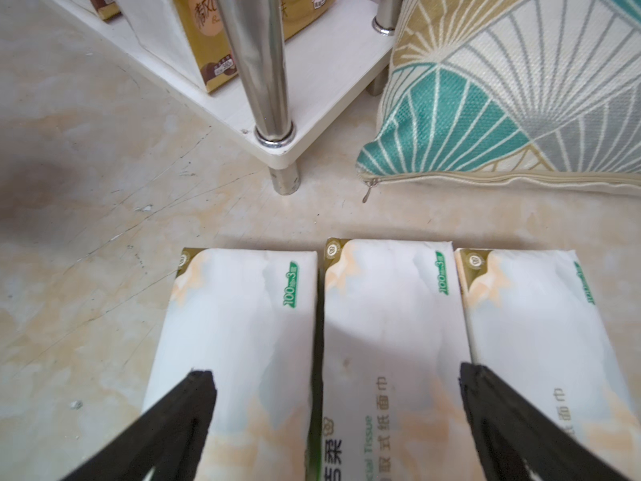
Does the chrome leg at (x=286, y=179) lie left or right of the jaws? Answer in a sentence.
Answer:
The lateral correction needed for the chrome leg at (x=286, y=179) is to the left.
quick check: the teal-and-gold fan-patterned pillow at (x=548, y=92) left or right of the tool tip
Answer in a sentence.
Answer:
From the hand's current position, the teal-and-gold fan-patterned pillow at (x=548, y=92) is to the right.
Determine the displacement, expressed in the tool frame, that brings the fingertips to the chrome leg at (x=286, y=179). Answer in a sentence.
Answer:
It's 0.045 meters to the left, 0.025 meters up and 0.168 meters forward in the gripper's frame.
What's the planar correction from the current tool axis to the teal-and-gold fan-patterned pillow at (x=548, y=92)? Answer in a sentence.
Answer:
The gripper should go 0.112 meters to the right and 0.088 meters up.
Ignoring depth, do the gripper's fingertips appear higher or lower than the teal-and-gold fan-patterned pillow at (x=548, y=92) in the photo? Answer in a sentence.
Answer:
In the photo, the gripper's fingertips appear lower than the teal-and-gold fan-patterned pillow at (x=548, y=92).
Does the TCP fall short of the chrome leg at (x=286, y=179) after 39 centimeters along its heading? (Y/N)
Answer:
N
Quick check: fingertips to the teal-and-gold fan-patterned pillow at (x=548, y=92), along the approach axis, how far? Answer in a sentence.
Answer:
Along the tool axis, the teal-and-gold fan-patterned pillow at (x=548, y=92) sits beyond the tool tip by 0.100 meters.
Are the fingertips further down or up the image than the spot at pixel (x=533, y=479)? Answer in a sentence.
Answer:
The fingertips are further up in the image.
